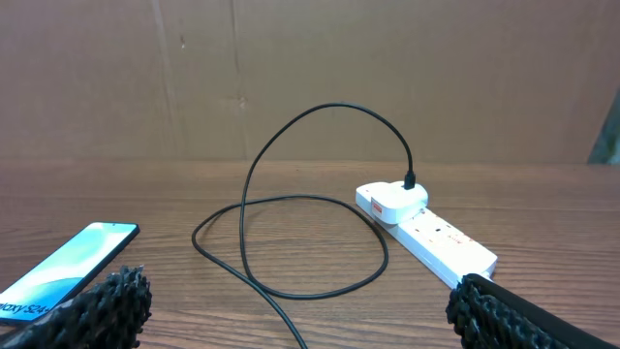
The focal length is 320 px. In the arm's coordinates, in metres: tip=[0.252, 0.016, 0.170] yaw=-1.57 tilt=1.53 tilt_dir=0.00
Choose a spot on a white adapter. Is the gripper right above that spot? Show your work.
White adapter: pixel (455, 257)
Going straight down, the gripper lands: below the image
Gap right in the image ≈ 0.151 m
Gap up in the image ≈ 0.186 m
Image right, in the arm's axes = (cos(yaw), sin(yaw)) = (cos(-1.57), sin(-1.57)) = (0.001, -1.000)
Image up, in the arm's axes = (-sin(yaw), cos(yaw)) = (1.000, 0.001)
Move = gap right × image right + gap up × image up = 0.151 × (0.001, -1.000) + 0.186 × (1.000, 0.001) = (0.186, -0.151) m
Goal = tip + move = (0.252, 0.016) + (0.186, -0.151) = (0.438, -0.135) m
Length of the move = √(0.186² + (-0.151)²) = 0.240 m
Lined up (within 0.02 m)? 0.240 ≥ 0.02, so no
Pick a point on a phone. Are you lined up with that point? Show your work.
Phone: pixel (56, 279)
Going straight down, the gripper lands: below the image
Gap right in the image ≈ -0.278 m
Gap up in the image ≈ 0.180 m
Image right, in the arm's axes = (cos(yaw), sin(yaw)) = (cos(-1.57), sin(-1.57)) = (0.001, -1.000)
Image up, in the arm's axes = (-sin(yaw), cos(yaw)) = (1.000, 0.001)
Move = gap right × image right + gap up × image up = -0.278 × (0.001, -1.000) + 0.180 × (1.000, 0.001) = (0.180, 0.278) m
Goal = tip + move = (0.252, 0.016) + (0.180, 0.278) = (0.432, 0.294) m
Length of the move = √(0.180² + 0.278²) = 0.331 m
Lined up (within 0.02 m)? 0.331 ≥ 0.02, so no
